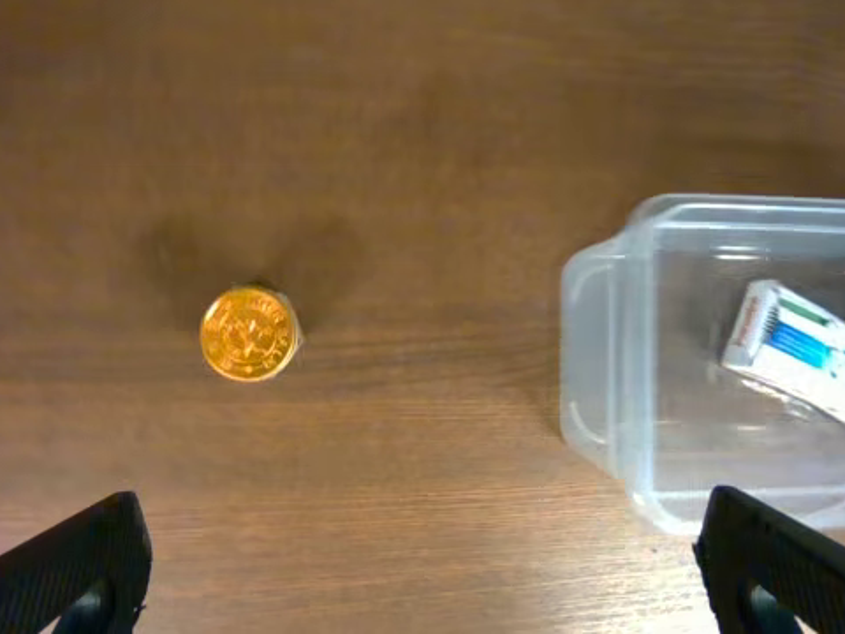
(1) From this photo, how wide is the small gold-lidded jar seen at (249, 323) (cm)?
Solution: Roughly 4.1 centimeters.
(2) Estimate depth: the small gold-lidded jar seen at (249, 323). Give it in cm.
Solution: 24.3 centimeters, roughly.
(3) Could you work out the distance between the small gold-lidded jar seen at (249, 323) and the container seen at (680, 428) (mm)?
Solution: approx 245 millimeters
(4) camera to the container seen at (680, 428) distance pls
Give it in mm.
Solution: It's 328 millimeters away.
